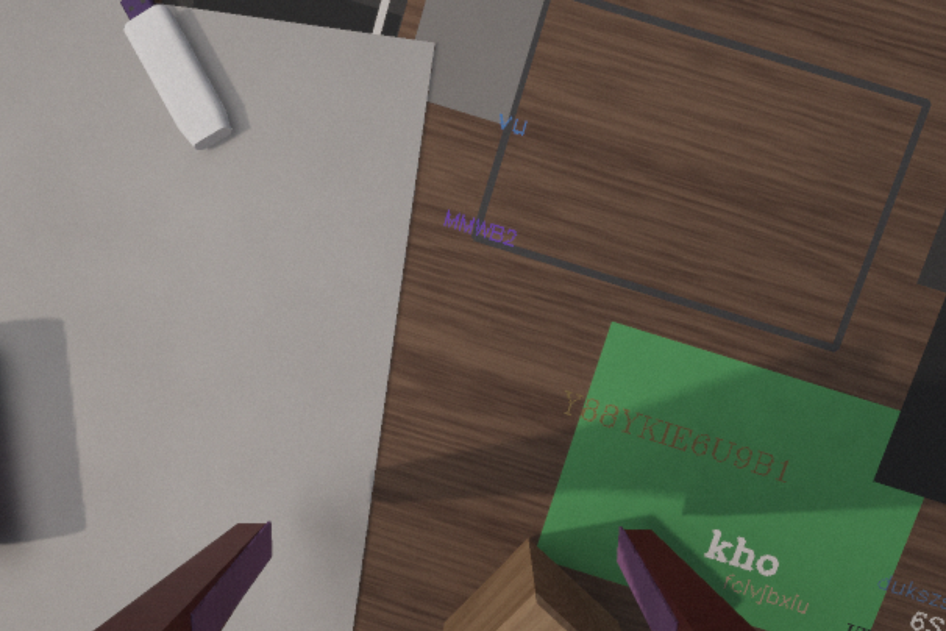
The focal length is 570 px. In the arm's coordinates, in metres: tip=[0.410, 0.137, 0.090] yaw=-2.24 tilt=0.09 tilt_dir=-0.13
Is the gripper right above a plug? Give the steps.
Plug: pixel (175, 72)
Spot straight below the gripper: (453, 509)
Gap right in the image ≈ -0.075 m
Gap up in the image ≈ 0.119 m
Image right, in the arm's axes = (cos(yaw), sin(yaw)) = (cos(-2.24), sin(-2.24)) = (-0.620, -0.784)
Image up, in the arm's axes = (-sin(yaw), cos(yaw)) = (0.784, -0.620)
Move = gap right · image right + gap up · image up = -0.075 · (-0.620, -0.784) + 0.119 · (0.784, -0.620) = (0.140, -0.015) m
Goal = tip + move = (0.410, 0.137) + (0.140, -0.015) = (0.550, 0.122) m
Length of the move = √(0.140² + (-0.015)²) = 0.141 m
Lined up (within 0.02 m)? 0.141 ≥ 0.02, so no
